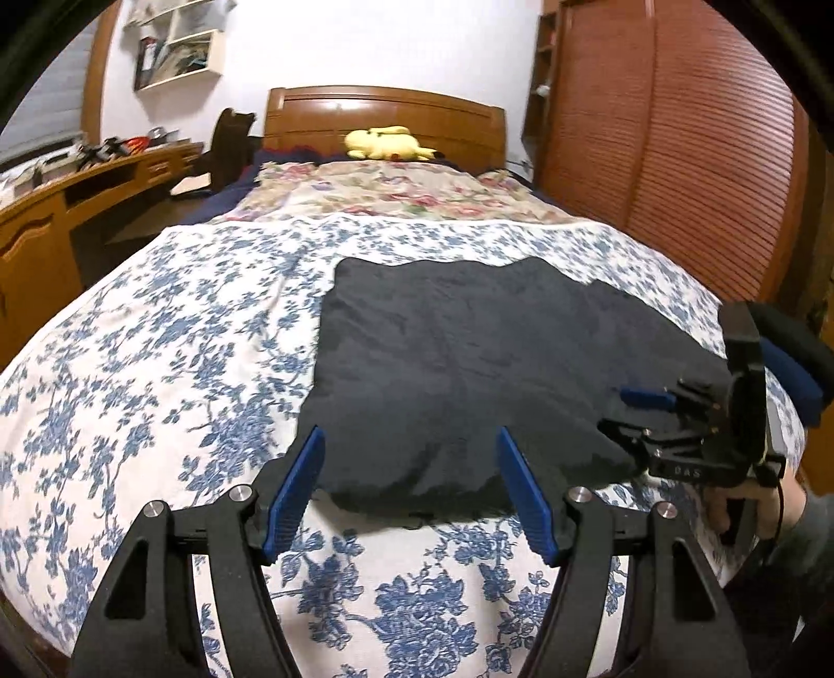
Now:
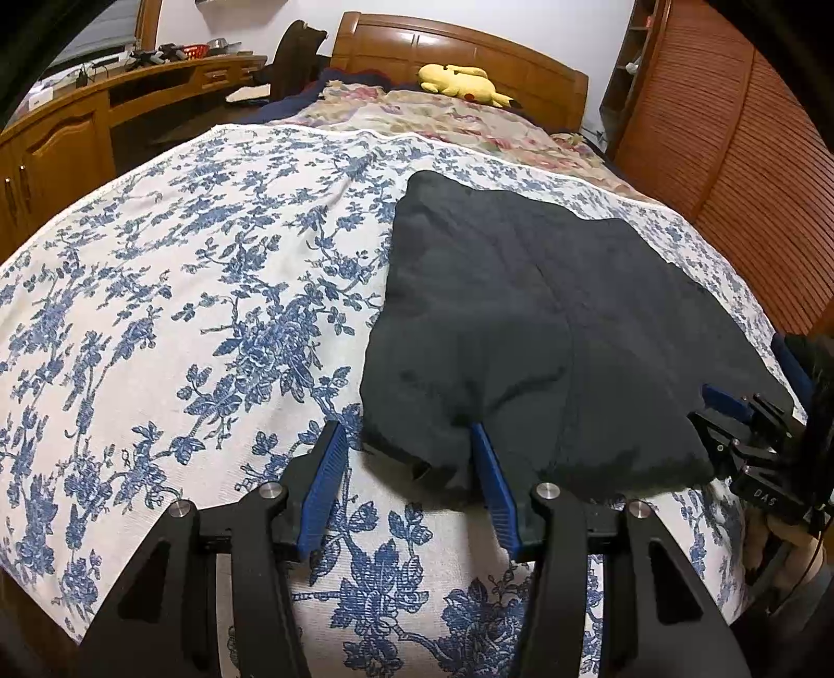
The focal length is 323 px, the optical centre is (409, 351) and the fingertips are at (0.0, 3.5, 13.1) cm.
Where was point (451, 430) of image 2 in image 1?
[357, 478]
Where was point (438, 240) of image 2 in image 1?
[351, 330]
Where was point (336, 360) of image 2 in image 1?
[288, 439]
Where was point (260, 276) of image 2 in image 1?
[224, 380]
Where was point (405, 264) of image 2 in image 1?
[325, 357]
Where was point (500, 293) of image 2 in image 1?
[393, 368]
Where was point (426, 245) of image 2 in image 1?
[341, 337]
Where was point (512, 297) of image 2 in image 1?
[402, 369]
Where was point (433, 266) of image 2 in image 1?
[346, 354]
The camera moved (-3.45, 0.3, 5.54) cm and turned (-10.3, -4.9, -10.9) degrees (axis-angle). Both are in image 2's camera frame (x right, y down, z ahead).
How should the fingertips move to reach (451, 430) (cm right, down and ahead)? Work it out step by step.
In image 1: (357, 478)
Lens distortion: too large to triangulate
Estimated depth ≈ 11.0 cm
Right of the camera = (x - centre x) * depth / focal length = (451 - 409) * 11.0 / 323 = 1.4 cm
Down from the camera = (y - centre y) * depth / focal length = (430 - 351) * 11.0 / 323 = 2.7 cm
From the fingertips = (right, down, depth) - fingertips = (1.4, 2.7, 11.0) - (0.0, 3.5, 13.1) = (1.4, -0.8, -2.1) cm
Between the fingers? maybe
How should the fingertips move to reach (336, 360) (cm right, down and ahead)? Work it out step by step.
In image 1: (288, 439)
Lens distortion: too large to triangulate
Estimated depth ≈ 16.1 cm
Right of the camera = (x - centre x) * depth / focal length = (336 - 409) * 16.1 / 323 = -3.6 cm
Down from the camera = (y - centre y) * depth / focal length = (360 - 351) * 16.1 / 323 = 0.4 cm
From the fingertips = (right, down, depth) - fingertips = (-3.6, 0.4, 16.1) - (0.0, 3.5, 13.1) = (-3.6, -3.1, 3.0) cm
Between the fingers? no
